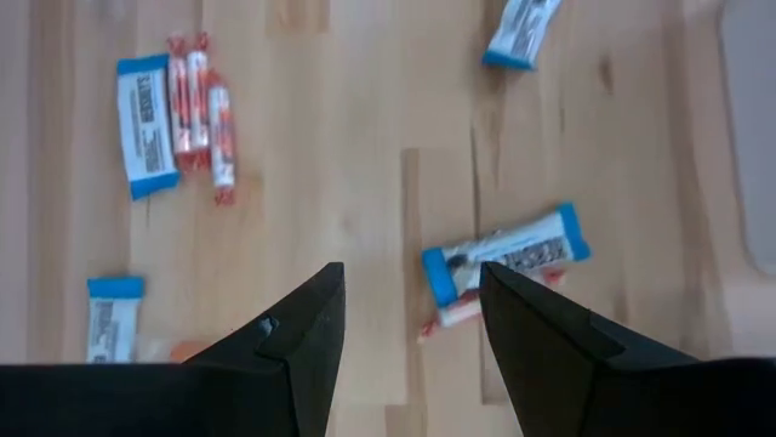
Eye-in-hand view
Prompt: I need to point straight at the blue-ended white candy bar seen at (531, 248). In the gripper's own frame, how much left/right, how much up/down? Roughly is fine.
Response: Right by 7 centimetres, down by 4 centimetres.

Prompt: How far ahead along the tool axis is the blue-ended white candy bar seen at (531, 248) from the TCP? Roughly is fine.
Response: Approximately 11 centimetres.

